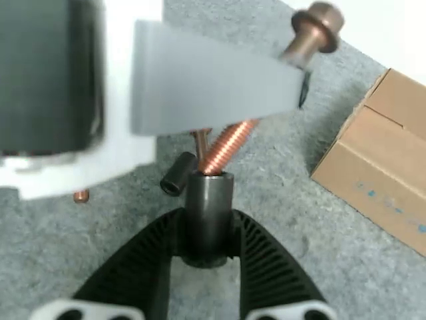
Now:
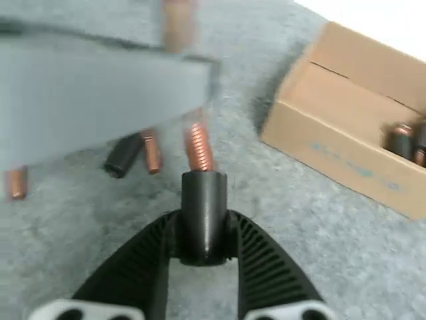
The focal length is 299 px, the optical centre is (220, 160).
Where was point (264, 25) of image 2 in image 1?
[322, 65]
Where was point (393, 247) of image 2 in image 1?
out of view
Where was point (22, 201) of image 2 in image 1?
[83, 205]
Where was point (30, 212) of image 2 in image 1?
[89, 216]
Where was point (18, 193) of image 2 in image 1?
[81, 197]
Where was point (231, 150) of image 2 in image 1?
[282, 184]
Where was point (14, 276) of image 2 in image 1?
[67, 276]
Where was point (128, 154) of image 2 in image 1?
[185, 174]
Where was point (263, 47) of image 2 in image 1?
[320, 87]
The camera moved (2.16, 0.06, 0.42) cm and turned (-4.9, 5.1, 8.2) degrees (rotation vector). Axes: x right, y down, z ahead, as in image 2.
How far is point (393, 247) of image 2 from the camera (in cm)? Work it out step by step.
In image 1: out of view, so can't triangulate
Depth by eye ≈ 23.2 cm
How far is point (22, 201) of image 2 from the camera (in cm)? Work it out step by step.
In image 1: (83, 205)
Lens distortion: small
Corrected for the turn = (83, 205) rotated by (4.9, -5.1, -8.2) degrees = (58, 202)
Shift in x = 58 - 22 = 36 px
Pixels from centre = 58 - 220 = -162 px
Depth = (focal length * move right - pixels from centre * move ahead) / shift = (299 * 2.16 - (-162) * 0.42) / 36 = (645.84 - (-68.04)) / 36 = 713.88 / 36 = 19.8 cm
